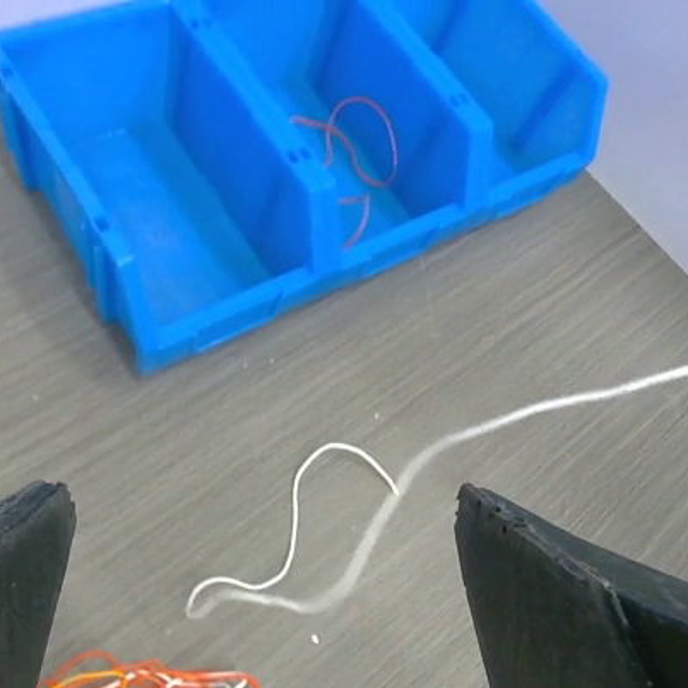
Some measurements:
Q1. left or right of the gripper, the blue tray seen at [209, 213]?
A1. left

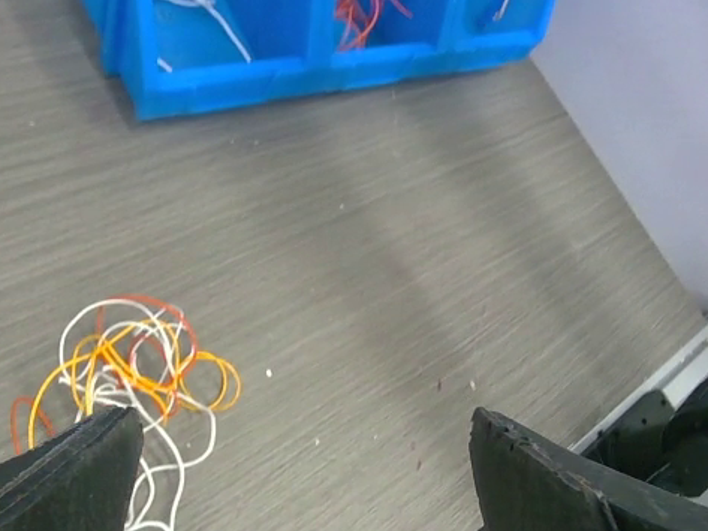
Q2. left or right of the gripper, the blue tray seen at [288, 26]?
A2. left

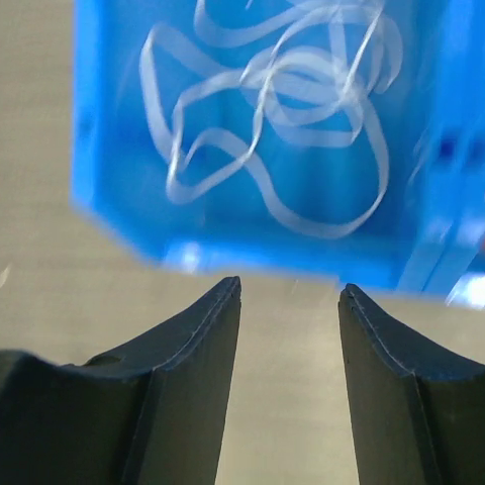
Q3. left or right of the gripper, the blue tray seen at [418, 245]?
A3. right

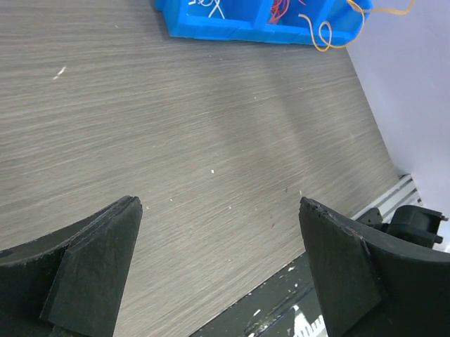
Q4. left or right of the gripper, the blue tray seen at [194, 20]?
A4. left

